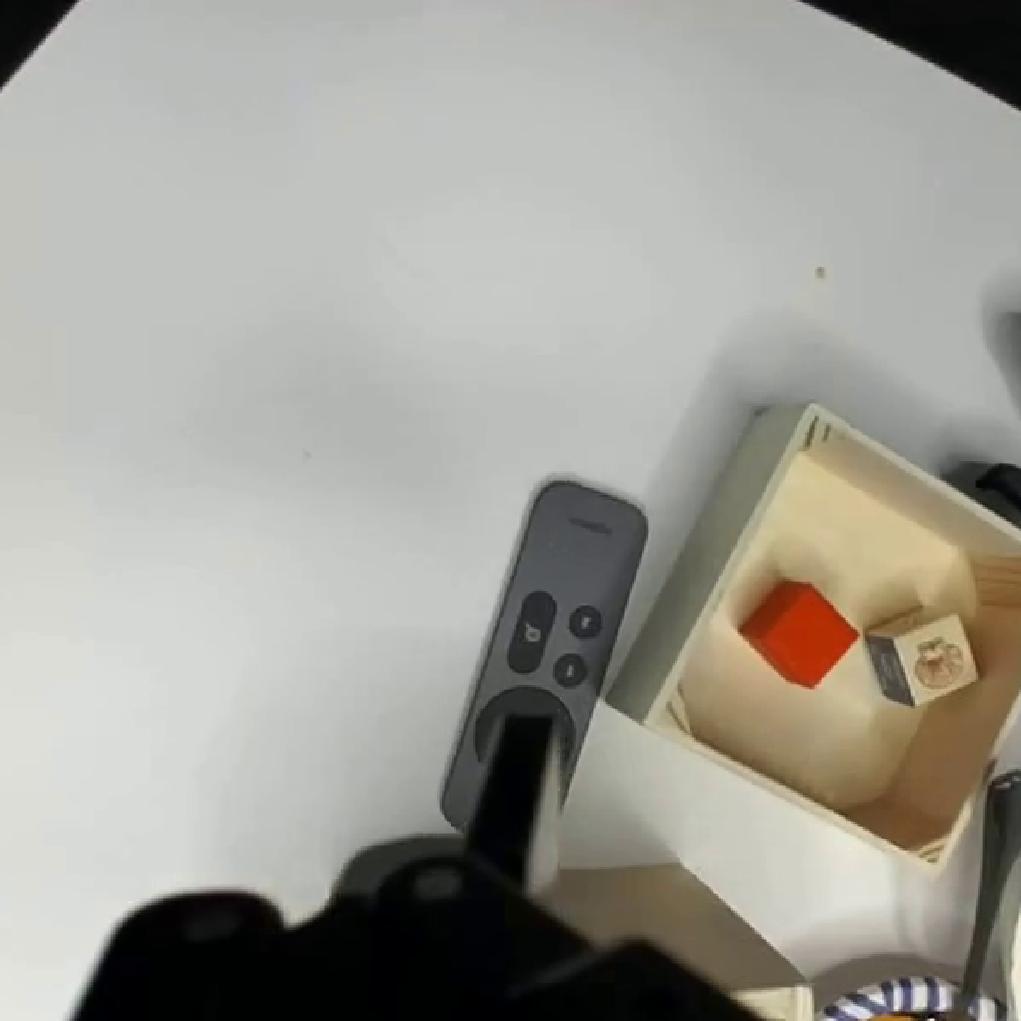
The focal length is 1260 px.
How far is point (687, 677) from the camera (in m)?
0.50
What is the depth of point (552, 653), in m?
0.49
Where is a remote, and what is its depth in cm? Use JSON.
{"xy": [554, 627], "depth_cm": 48.6}
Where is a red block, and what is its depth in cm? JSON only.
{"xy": [799, 632], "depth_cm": 48.3}
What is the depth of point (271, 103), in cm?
45.7
